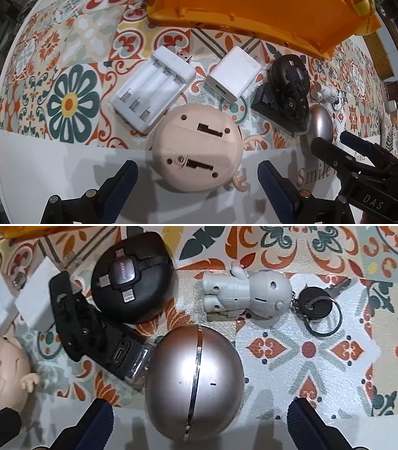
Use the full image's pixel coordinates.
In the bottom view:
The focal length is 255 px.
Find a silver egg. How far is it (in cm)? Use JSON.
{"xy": [195, 384], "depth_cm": 12.2}
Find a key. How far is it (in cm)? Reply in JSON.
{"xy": [319, 301], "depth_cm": 14.2}
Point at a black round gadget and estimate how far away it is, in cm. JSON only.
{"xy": [131, 279], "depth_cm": 14.0}
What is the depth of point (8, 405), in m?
0.133
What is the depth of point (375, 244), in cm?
15.0
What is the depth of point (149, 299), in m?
0.141
